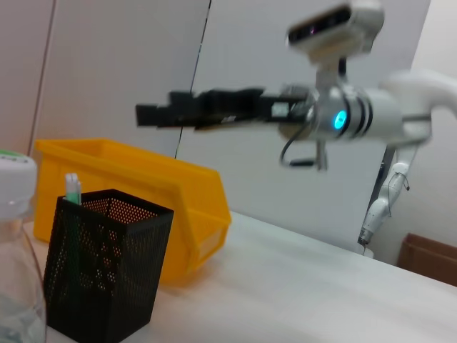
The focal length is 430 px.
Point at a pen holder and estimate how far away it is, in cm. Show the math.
Position in the image: (110, 239)
Edges: (48, 256), (159, 278)
Apparent span = sqrt((159 - 48)^2 + (278 - 256)^2) = 113 px
True span: about 9.6 cm
Distance from the camera = focal length * true span / apparent span = 430 * 9.6 / 113 = 36.5 cm
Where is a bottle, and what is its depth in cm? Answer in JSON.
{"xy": [23, 316], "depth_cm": 16.5}
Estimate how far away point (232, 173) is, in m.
0.909
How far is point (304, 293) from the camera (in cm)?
56.7
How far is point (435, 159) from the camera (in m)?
2.679
